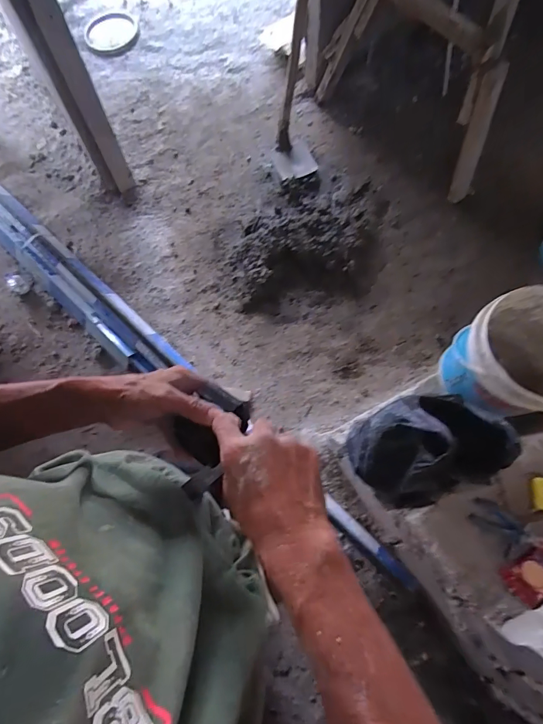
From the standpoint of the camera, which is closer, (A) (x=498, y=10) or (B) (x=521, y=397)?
(B) (x=521, y=397)

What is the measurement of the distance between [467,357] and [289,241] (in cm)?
81.9

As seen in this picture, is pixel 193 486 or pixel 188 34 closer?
pixel 193 486

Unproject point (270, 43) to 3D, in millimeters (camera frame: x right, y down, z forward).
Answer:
(-24, -1738, 2185)

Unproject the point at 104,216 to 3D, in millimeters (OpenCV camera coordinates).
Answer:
(-731, -630, 1638)

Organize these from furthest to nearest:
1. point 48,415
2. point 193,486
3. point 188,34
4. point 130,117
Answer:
1. point 188,34
2. point 130,117
3. point 193,486
4. point 48,415

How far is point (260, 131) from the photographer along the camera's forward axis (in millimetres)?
1956

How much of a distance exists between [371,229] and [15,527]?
5.594 feet

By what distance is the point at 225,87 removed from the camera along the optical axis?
2091mm

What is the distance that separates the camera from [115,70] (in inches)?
80.52

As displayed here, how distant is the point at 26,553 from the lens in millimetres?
206

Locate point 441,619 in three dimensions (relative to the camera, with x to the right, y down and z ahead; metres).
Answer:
(0.448, 0.694, 1.117)

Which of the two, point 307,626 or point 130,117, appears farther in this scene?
point 130,117

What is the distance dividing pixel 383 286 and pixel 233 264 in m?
0.597

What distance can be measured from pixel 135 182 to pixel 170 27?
1198mm

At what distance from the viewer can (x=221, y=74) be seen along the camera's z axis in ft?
6.860

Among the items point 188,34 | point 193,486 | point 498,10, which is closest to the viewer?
point 193,486

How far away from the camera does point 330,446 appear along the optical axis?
1.334 metres

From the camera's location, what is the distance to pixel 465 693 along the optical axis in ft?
3.891

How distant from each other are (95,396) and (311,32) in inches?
88.92

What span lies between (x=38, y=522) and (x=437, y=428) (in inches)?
31.61

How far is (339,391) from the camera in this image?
4.728 feet

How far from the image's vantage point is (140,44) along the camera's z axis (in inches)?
83.66
